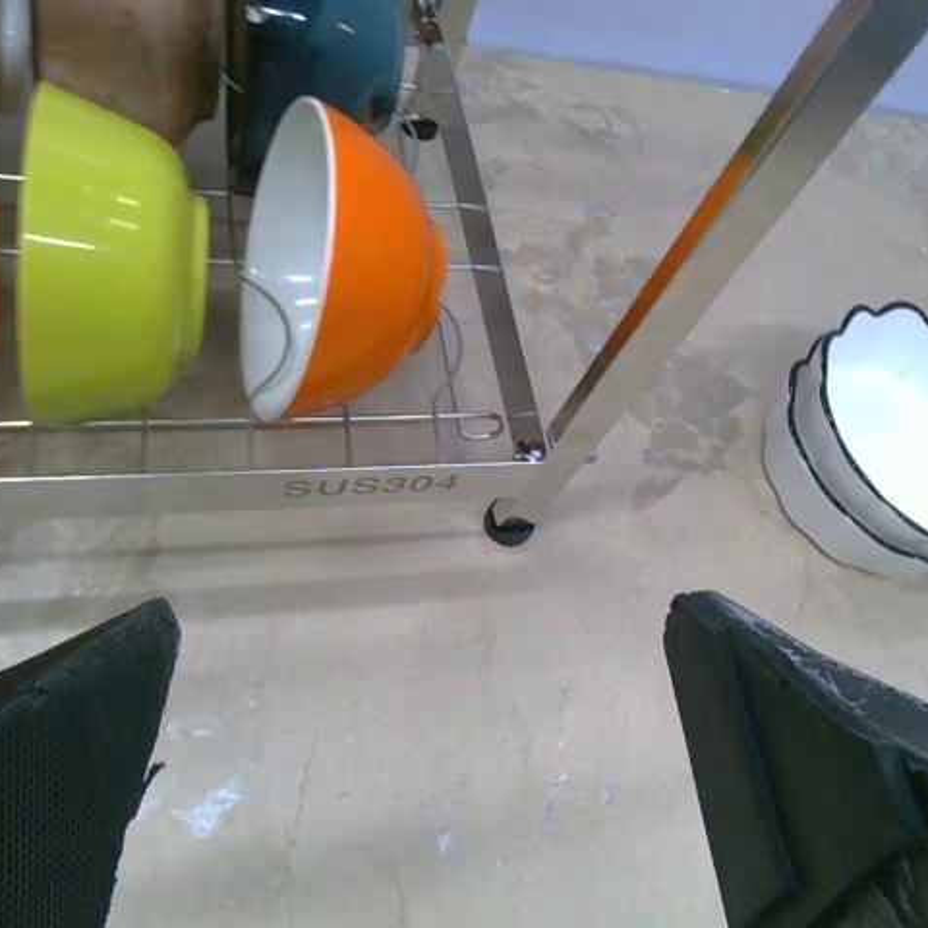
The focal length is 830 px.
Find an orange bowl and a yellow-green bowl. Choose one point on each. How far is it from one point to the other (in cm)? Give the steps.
Orange bowl: at (352, 261), depth ≈ 26.3 cm
Yellow-green bowl: at (111, 252), depth ≈ 24.4 cm
Gap in the image plane ≈ 6.9 cm
Depth gap = 26.3 - 24.4 = 1.9 cm
Total distance = √(gap in the image plane² + depth gap²) = √(6.9² + 1.9²) = 7.2 cm
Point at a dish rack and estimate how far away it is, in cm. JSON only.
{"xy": [372, 488], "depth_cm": 30.9}
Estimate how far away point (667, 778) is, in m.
0.35
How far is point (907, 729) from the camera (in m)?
0.09
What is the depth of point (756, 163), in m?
0.20
